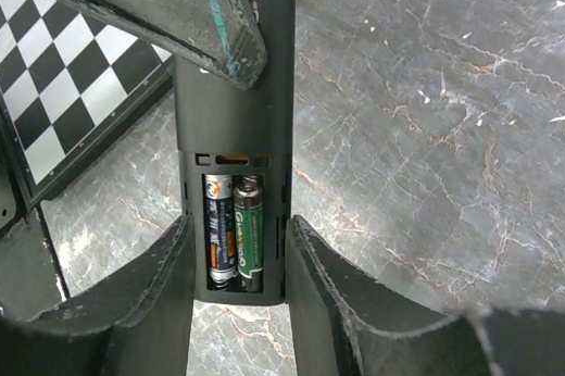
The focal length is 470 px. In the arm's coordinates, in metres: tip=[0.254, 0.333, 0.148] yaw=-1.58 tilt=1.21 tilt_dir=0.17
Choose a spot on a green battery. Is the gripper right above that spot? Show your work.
Green battery: pixel (249, 193)
Going straight down, the gripper lands at: (256, 229)
Error right in the image ~ 0.000 m
Error up in the image ~ 0.011 m
Image right, in the arm's axes = (cos(yaw), sin(yaw)) = (cos(-1.58), sin(-1.58)) = (-0.009, -1.000)
Image up, in the arm's axes = (-sin(yaw), cos(yaw)) = (1.000, -0.009)
Move = error right * image right + error up * image up = 0.000 * (-0.009, -1.000) + 0.011 * (1.000, -0.009) = (0.011, 0.000) m
Goal = tip + move = (0.254, 0.333) + (0.011, 0.000) = (0.265, 0.333) m
Distance to move = sqrt(0.011**2 + 0.000**2) = 0.011 m
Lined up (within 0.02 m)? 0.011 < 0.02, so yes
